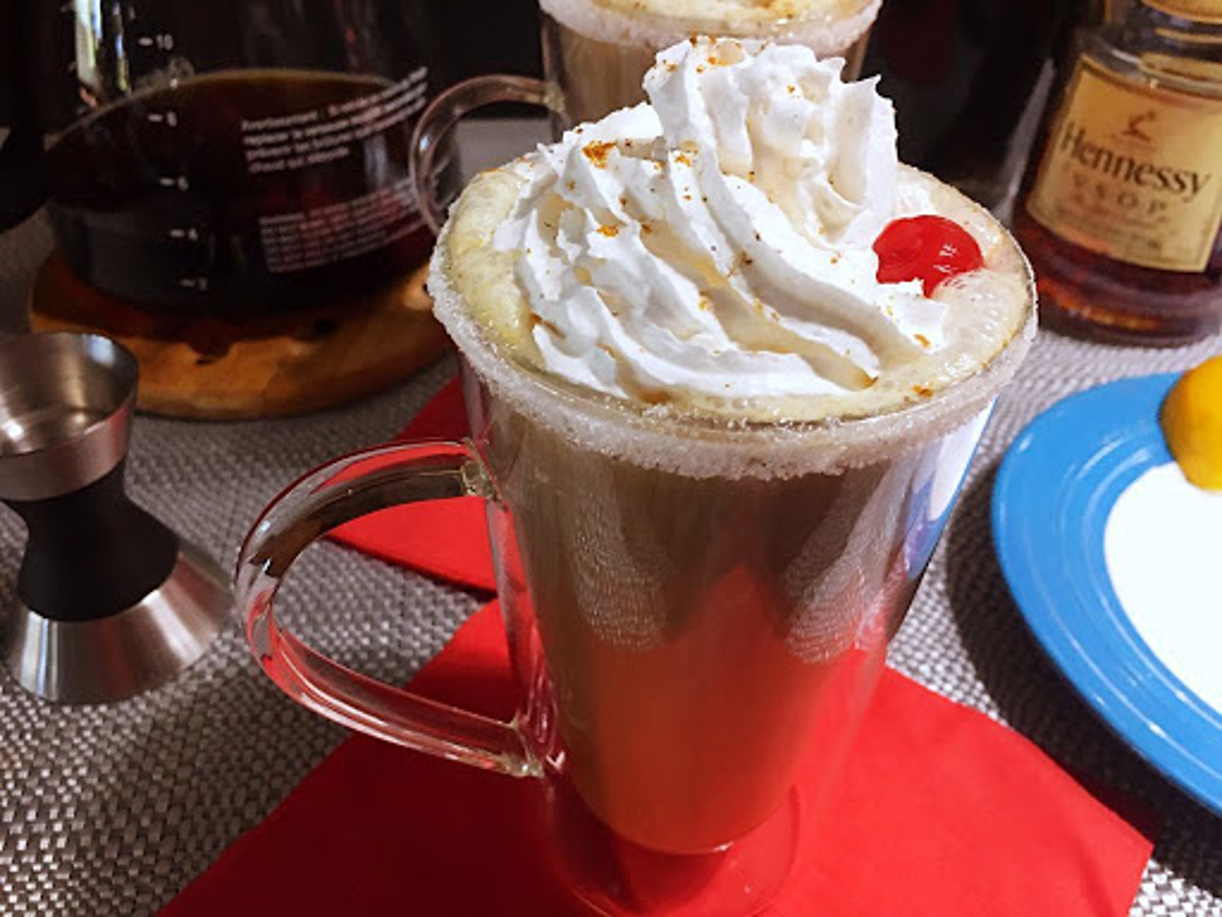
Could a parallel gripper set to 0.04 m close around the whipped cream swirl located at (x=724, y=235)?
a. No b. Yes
a
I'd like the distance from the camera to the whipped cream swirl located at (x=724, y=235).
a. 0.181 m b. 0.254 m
b
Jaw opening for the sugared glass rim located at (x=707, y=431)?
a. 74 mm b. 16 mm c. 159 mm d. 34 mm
a
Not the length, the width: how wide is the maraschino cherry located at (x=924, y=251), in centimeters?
1.7 cm.
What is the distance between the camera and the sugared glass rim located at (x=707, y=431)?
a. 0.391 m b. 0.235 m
b
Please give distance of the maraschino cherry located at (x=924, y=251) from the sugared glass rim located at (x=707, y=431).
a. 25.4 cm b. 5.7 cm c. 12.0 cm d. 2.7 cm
b
